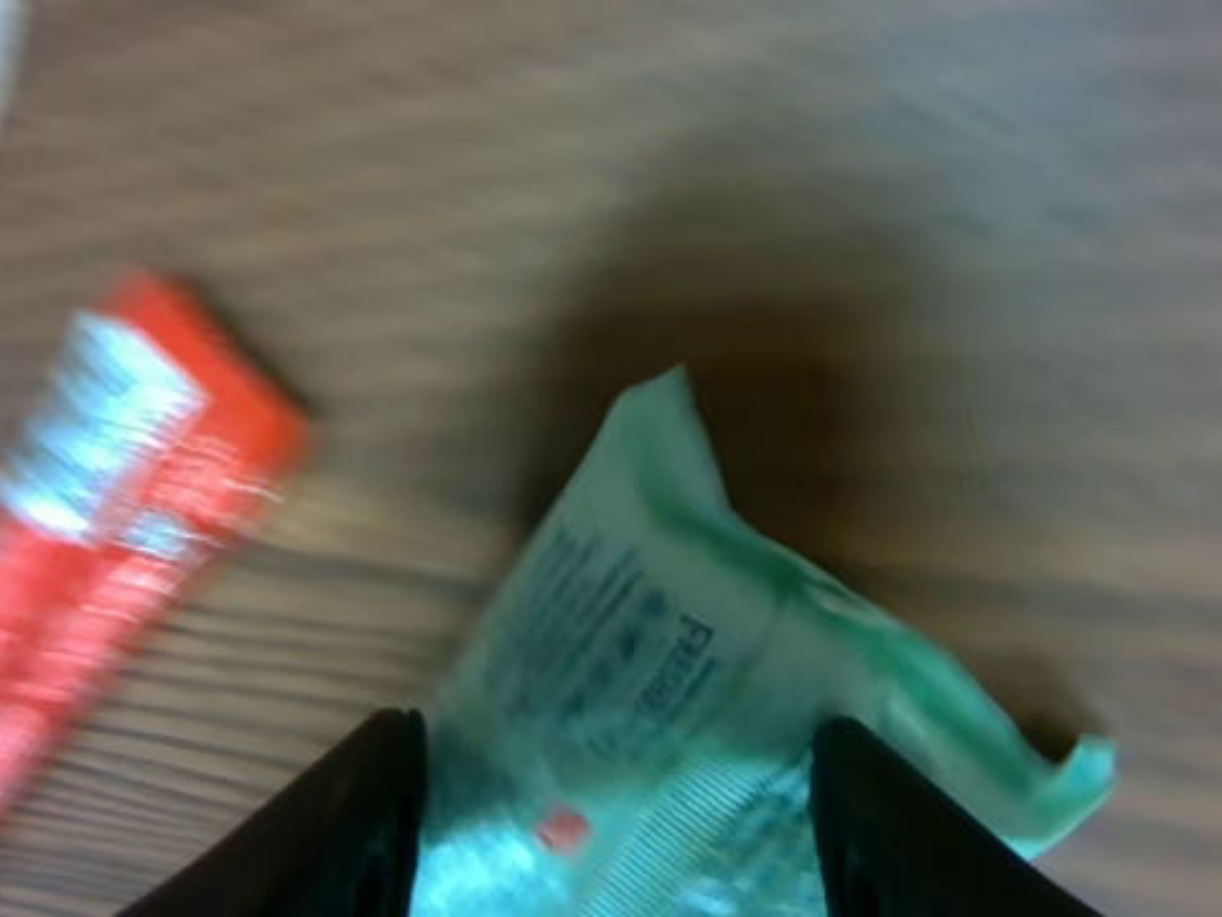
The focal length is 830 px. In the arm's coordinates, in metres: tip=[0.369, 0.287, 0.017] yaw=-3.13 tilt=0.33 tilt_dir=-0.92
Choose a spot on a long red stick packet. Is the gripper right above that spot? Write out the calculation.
Long red stick packet: at (156, 454)
Going straight down, the gripper lands at: (625, 755)
Offset right in the image ≈ -0.076 m
Offset up in the image ≈ 0.030 m
Image right, in the arm's axes = (cos(yaw), sin(yaw)) = (cos(-3.13), sin(-3.13)) = (-1.000, -0.012)
Image up, in the arm's axes = (-sin(yaw), cos(yaw)) = (0.012, -1.000)
Move = offset right × image right + offset up × image up = -0.076 × (-1.000, -0.012) + 0.030 × (0.012, -1.000) = (0.076, -0.029) m
Goal = tip + move = (0.369, 0.287) + (0.076, -0.029) = (0.445, 0.258) m
Distance to move = √(0.076² + (-0.029)²) = 0.081 m
Lined up (within 0.02 m)? 0.081 ≥ 0.02, so no
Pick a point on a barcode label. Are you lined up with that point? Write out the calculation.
Barcode label: at (128, 393)
Going straight down, the gripper lands at: (625, 755)
Offset right in the image ≈ -0.080 m
Offset up in the image ≈ 0.039 m
Image right, in the arm's axes = (cos(yaw), sin(yaw)) = (cos(-3.13), sin(-3.13)) = (-1.000, -0.012)
Image up, in the arm's axes = (-sin(yaw), cos(yaw)) = (0.012, -1.000)
Move = offset right × image right + offset up × image up = -0.080 × (-1.000, -0.012) + 0.039 × (0.012, -1.000) = (0.080, -0.038) m
Goal = tip + move = (0.369, 0.287) + (0.080, -0.038) = (0.449, 0.249) m
Distance to move = √(0.080² + (-0.038)²) = 0.089 m
Lined up (within 0.02 m)? 0.089 ≥ 0.02, so no
